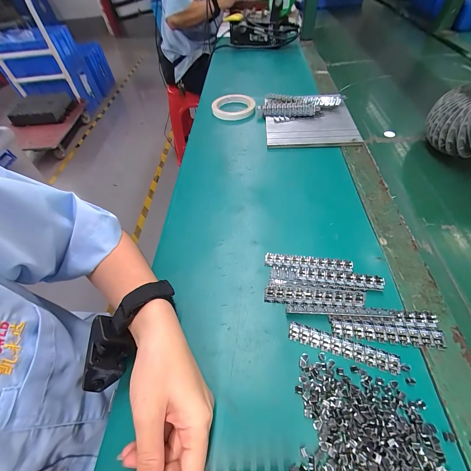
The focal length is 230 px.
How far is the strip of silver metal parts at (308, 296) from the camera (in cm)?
26.6
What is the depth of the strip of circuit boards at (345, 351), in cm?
23.9
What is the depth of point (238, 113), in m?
0.537
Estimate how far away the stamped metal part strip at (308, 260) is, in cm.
29.6
